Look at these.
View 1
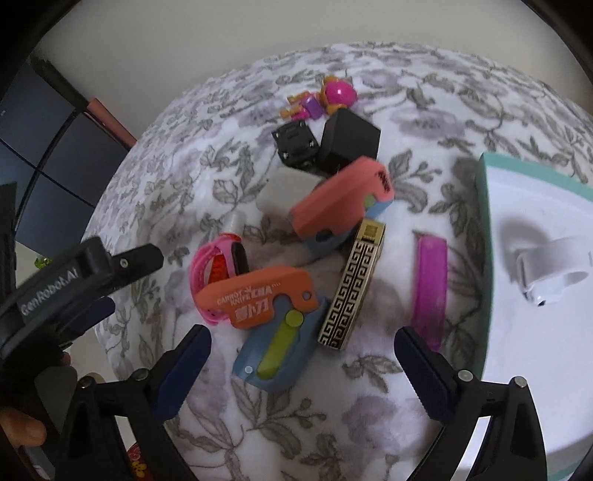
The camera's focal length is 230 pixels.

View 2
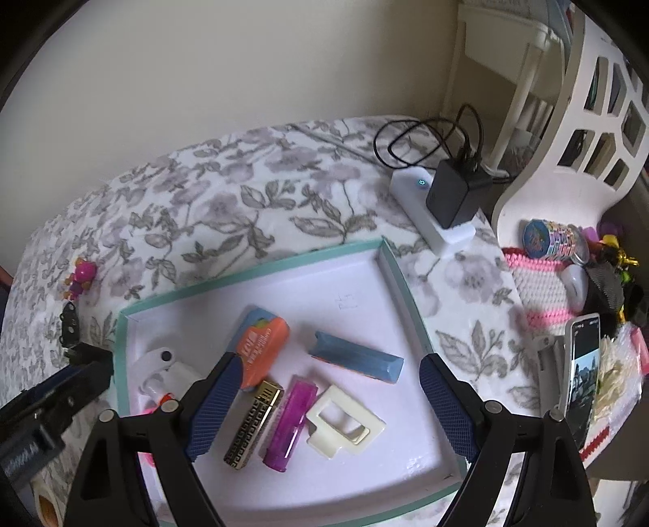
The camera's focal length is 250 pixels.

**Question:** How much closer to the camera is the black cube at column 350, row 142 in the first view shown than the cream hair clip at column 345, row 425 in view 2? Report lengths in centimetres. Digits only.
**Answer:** 3.7

